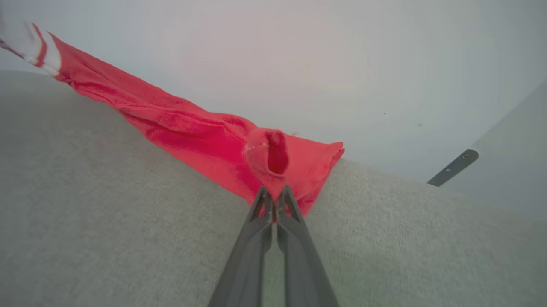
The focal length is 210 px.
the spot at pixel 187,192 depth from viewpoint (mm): 204
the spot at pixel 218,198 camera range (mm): 202
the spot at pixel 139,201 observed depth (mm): 193
